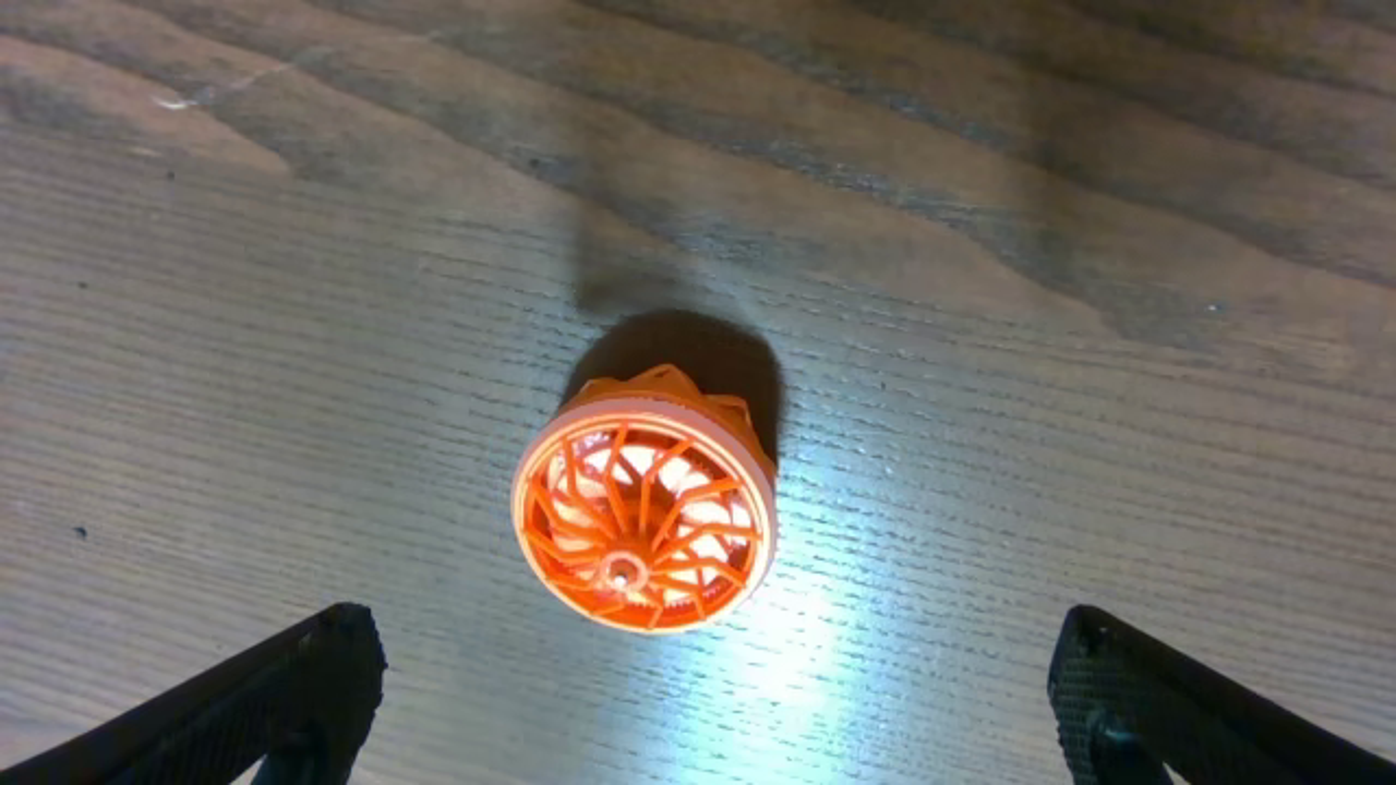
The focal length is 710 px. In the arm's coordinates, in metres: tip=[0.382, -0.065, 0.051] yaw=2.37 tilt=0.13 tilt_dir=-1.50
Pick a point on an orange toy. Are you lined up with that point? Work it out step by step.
Orange toy: pixel (646, 469)
Where the gripper would land: (717, 510)
Gap right in the picture ≈ -0.013 m
Gap up in the picture ≈ 0.007 m
Picture right, in the arm's axes = (cos(yaw), sin(yaw)) = (cos(2.37), sin(2.37)) = (-0.717, 0.697)
Picture up, in the arm's axes = (-sin(yaw), cos(yaw)) = (-0.697, -0.717)
Move = gap right × picture right + gap up × picture up = -0.013 × (-0.717, 0.697) + 0.007 × (-0.697, -0.717) = (0.004, -0.014) m
Goal = tip + move = (0.382, -0.065) + (0.004, -0.014) = (0.386, -0.079) m
Length of the move = √(0.004² + (-0.014)²) = 0.015 m
Lined up (within 0.02 m)? 0.015 < 0.02, so yes
